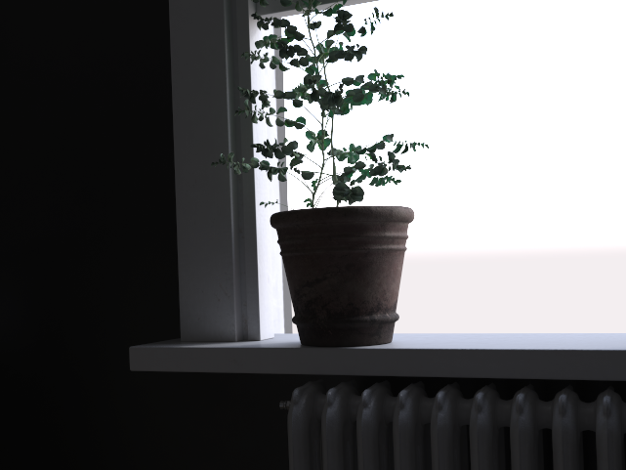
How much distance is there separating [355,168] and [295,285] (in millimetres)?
330

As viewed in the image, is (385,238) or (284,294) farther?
(284,294)

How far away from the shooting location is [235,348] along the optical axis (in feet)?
7.32

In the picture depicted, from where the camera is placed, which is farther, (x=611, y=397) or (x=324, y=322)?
(x=324, y=322)

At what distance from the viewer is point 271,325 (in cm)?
249

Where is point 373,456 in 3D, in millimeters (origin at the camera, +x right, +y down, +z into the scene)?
(140, 515, 2012)

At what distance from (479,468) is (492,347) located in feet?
0.93

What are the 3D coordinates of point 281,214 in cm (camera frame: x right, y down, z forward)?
(-8, -5, 217)

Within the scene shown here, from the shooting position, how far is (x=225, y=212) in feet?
7.95

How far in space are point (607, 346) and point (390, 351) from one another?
0.48 m

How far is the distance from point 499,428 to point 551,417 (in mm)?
124

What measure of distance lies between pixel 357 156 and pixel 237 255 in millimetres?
436

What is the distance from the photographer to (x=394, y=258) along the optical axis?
2.18m

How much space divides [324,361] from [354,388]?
11 cm

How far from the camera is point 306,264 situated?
7.05 ft

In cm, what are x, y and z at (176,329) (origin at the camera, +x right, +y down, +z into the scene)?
(-42, 29, 263)

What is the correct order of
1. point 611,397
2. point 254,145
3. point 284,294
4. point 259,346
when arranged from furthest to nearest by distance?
point 284,294 > point 259,346 > point 254,145 > point 611,397

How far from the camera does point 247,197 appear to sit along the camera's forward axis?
7.98 ft

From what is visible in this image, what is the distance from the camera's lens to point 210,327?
95.8 inches

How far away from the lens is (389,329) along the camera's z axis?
2.20 metres

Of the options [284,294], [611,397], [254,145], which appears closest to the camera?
[611,397]

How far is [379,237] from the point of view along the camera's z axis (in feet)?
6.98
